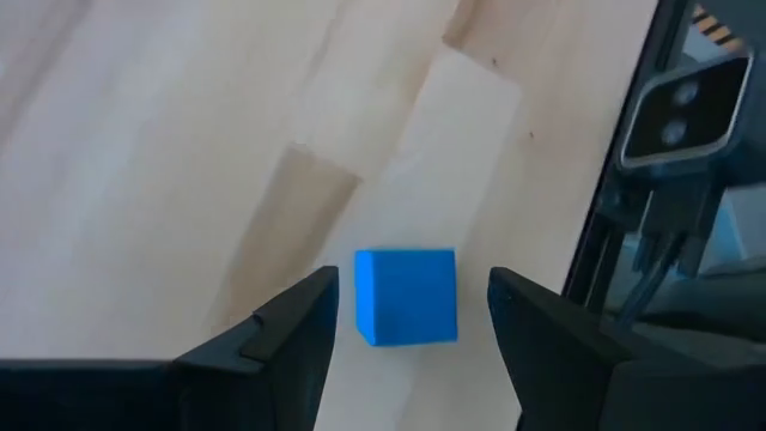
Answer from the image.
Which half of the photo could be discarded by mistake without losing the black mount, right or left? left
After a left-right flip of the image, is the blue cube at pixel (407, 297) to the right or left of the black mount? right
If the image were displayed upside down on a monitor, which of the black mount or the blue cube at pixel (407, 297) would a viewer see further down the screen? the black mount
